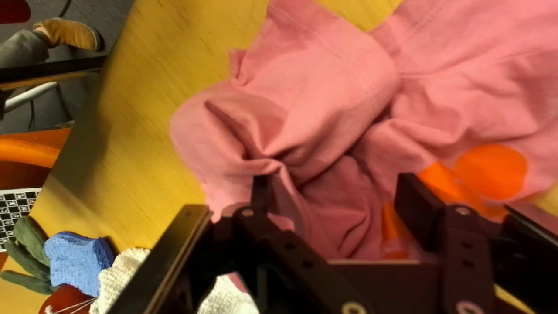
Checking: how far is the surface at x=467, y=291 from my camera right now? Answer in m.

About 0.074 metres from the camera.

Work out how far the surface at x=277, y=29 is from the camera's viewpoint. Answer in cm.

That's 19.4 centimetres.

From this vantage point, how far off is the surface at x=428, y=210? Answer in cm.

Close to 13.9 centimetres.

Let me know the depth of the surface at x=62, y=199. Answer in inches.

Around 15.1 inches.

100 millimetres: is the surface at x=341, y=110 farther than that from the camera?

Yes.

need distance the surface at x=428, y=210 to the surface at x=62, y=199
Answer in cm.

Close to 40.6 centimetres.

